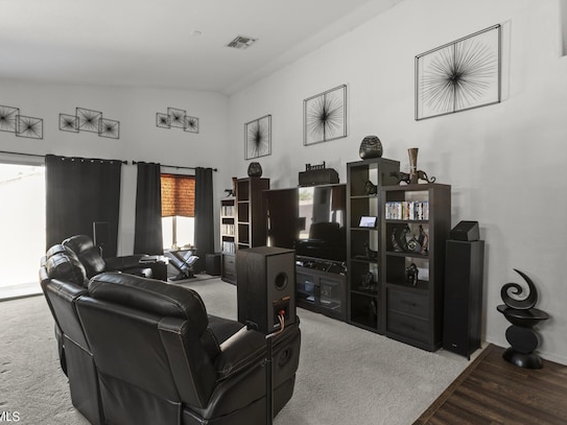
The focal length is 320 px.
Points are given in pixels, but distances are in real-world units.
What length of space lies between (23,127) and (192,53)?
2.78 meters

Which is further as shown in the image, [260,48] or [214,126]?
[214,126]

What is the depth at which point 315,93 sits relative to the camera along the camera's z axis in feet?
15.8

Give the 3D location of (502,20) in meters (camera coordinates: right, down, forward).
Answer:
(2.04, -1.79, 2.98)

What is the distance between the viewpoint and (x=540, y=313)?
269cm

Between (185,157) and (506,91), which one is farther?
(185,157)

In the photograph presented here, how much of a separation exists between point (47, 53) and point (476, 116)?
16.5 ft

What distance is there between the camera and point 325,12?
3843 mm

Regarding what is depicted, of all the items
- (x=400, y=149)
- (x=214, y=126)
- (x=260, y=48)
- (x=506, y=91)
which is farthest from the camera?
(x=214, y=126)

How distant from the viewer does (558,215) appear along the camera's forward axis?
2.69m

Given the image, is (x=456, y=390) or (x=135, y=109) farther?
(x=135, y=109)

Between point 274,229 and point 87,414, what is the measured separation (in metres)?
3.23

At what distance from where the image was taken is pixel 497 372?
2556 millimetres

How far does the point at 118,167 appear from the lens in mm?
5426

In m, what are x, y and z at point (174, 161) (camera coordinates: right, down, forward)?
(-2.12, -1.00, 6.16)

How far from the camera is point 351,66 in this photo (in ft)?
14.1

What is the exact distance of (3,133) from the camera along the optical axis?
4.56 metres

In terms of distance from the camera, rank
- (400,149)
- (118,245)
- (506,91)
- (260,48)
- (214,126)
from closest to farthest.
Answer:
(506,91)
(400,149)
(260,48)
(118,245)
(214,126)

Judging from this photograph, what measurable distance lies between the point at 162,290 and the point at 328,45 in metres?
4.42

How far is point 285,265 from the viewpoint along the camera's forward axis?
1585 mm

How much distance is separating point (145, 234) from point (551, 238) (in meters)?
5.56

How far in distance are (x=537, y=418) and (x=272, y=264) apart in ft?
6.58

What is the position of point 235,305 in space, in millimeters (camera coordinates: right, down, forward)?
(-656, 1263, 4291)
